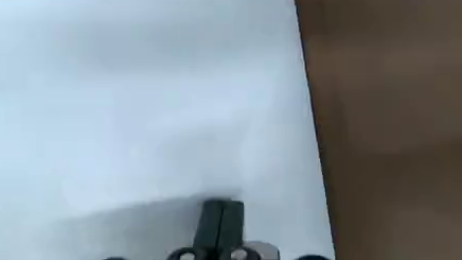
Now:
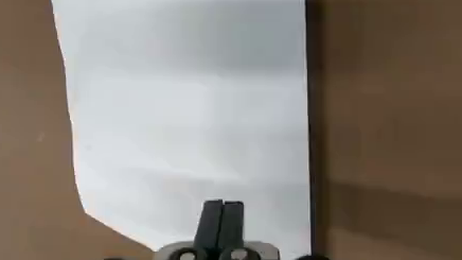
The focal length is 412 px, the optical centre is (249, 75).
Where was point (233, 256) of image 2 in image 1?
on the gripper
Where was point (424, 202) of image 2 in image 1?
out of view
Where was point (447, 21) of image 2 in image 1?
[430, 168]
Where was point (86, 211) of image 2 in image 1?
out of view
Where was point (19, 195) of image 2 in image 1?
out of view
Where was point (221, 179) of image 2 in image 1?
out of view
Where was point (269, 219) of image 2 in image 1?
out of view
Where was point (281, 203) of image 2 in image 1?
out of view
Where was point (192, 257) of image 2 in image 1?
on the gripper
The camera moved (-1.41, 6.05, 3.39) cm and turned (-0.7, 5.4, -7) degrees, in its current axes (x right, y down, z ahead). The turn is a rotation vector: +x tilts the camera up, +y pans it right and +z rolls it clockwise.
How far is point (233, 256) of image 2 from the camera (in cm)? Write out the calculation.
Match in image 1: it moves with the camera, so can't triangulate
Depth by eye: about 10.8 cm
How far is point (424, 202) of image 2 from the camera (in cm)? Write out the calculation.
Match in image 1: out of view, so can't triangulate
Depth by eye: about 15.2 cm
